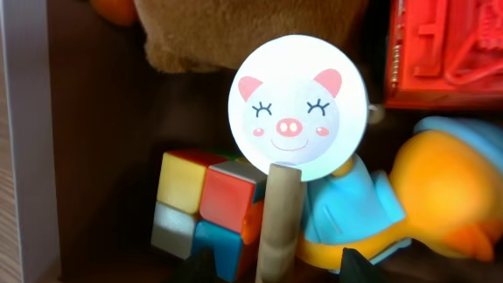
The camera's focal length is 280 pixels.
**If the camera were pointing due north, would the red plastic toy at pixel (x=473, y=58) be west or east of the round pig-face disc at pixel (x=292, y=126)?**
East.

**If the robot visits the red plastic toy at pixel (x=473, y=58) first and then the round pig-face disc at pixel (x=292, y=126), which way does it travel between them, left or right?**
Left.

